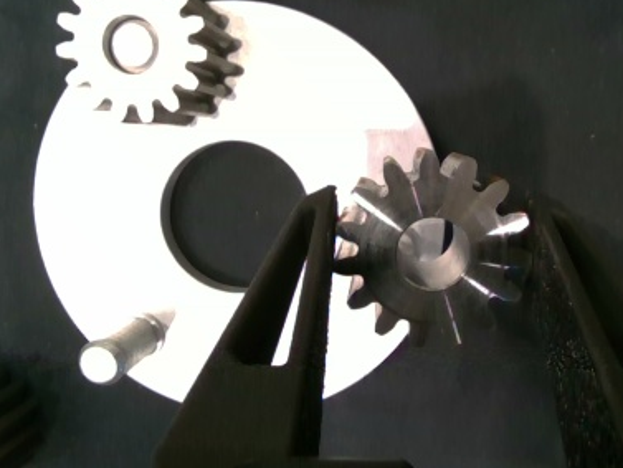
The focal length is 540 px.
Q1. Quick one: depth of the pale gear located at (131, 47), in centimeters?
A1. About 15.0 cm.

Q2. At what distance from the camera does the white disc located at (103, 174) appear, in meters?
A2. About 0.183 m.

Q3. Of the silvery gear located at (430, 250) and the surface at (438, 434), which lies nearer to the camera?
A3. The silvery gear located at (430, 250).

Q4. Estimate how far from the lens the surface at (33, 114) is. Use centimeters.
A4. About 19.2 cm.

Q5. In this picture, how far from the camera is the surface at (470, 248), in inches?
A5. About 4.3 in.

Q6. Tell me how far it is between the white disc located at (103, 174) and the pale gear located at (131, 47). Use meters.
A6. About 0.049 m.

